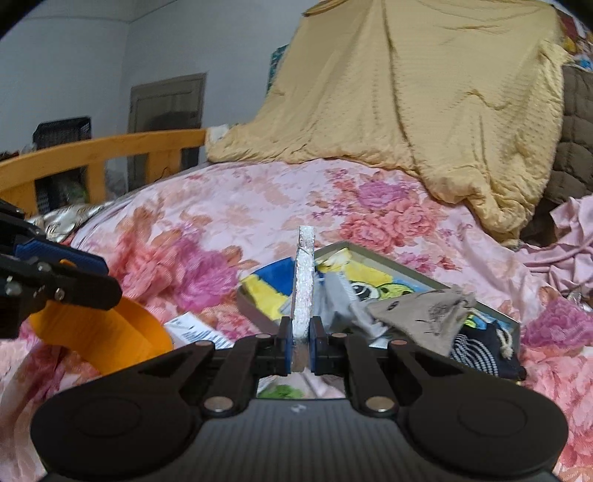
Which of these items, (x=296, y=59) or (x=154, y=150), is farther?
(x=296, y=59)

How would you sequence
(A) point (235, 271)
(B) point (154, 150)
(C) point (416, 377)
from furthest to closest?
(B) point (154, 150), (A) point (235, 271), (C) point (416, 377)

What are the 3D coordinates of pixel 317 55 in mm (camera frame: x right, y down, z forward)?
(77, -915, 1000)

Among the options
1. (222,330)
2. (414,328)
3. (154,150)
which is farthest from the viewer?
(154,150)

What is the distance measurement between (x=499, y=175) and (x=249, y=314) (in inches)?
29.81

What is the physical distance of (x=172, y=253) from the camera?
0.357 meters

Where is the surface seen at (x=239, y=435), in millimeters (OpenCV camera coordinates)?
(-12, 36, 46)

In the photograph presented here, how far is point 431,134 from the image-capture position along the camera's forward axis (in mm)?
755

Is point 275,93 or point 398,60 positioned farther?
point 275,93

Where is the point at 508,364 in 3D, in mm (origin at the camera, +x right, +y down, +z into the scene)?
(209, 107, 202)

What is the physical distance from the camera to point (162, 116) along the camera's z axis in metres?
1.645

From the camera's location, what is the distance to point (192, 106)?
1.507 meters

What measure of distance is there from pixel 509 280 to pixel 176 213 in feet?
2.037

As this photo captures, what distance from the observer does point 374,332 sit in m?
0.253

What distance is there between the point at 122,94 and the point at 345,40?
2040 mm

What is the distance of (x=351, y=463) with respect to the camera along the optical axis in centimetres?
3.9

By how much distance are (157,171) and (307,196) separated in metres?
0.429

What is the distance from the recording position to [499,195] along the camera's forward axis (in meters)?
0.578

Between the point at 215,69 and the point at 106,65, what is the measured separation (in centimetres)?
131.4

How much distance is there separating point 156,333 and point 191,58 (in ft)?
6.352

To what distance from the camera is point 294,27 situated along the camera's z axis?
106.3 cm

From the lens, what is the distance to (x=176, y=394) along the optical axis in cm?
5.5

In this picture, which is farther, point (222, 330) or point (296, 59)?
point (296, 59)
